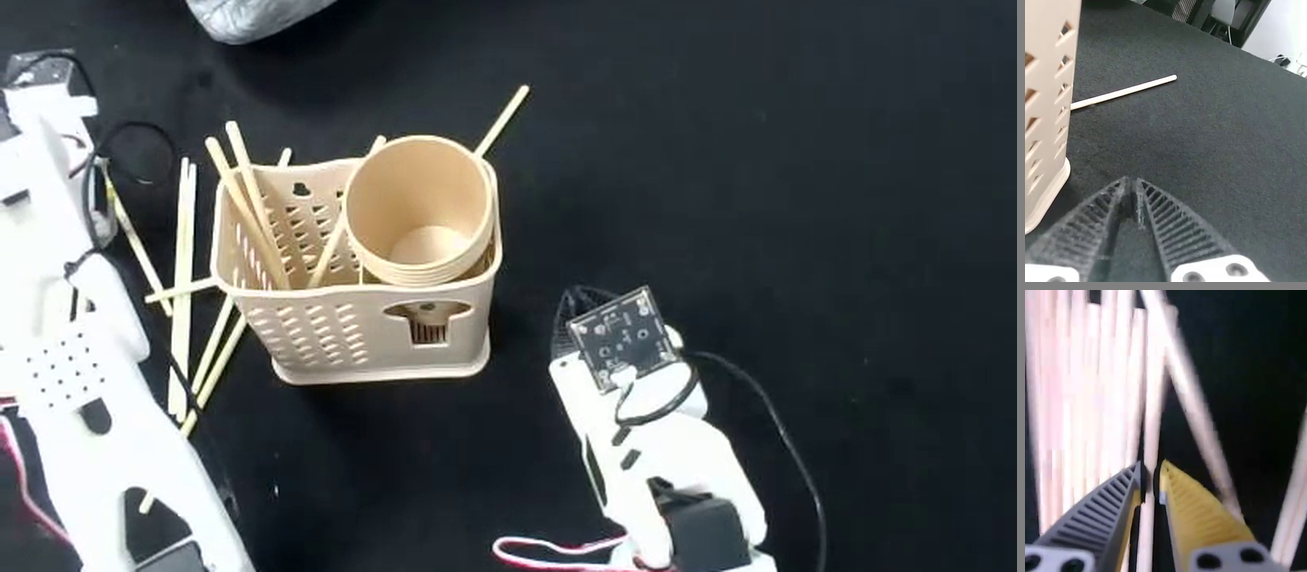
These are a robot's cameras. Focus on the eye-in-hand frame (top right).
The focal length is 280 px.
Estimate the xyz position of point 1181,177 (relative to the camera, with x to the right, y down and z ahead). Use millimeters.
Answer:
(13, 31, 236)

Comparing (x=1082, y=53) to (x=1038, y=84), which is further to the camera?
(x=1082, y=53)

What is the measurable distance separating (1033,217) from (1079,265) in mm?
108

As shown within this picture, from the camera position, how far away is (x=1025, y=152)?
0.389 ft

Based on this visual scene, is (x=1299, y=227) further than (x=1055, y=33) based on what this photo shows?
Yes

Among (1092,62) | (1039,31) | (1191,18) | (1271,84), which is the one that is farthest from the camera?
(1191,18)

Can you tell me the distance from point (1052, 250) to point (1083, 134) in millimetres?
156

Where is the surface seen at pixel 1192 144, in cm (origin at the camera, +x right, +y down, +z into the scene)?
(2.5, 0.3, 26.5)

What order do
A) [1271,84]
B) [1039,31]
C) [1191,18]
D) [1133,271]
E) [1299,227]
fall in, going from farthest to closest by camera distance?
[1191,18] → [1271,84] → [1299,227] → [1133,271] → [1039,31]

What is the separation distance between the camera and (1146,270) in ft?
0.59

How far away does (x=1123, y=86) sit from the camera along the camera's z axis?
0.932ft

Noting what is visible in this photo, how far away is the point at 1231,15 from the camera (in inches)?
30.72

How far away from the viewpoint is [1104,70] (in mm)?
290

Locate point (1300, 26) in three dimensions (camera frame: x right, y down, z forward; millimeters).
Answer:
(660, -563, 1405)

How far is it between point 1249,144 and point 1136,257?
0.541ft

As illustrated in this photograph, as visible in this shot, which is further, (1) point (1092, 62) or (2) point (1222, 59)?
(2) point (1222, 59)

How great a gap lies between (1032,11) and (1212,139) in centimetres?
21.9

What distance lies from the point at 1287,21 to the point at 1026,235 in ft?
5.05

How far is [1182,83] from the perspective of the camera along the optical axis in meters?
0.32

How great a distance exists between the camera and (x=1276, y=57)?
59.58 inches

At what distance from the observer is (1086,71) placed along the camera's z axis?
0.28m

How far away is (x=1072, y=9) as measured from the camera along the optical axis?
4.09 inches

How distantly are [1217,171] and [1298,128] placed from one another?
0.459 feet
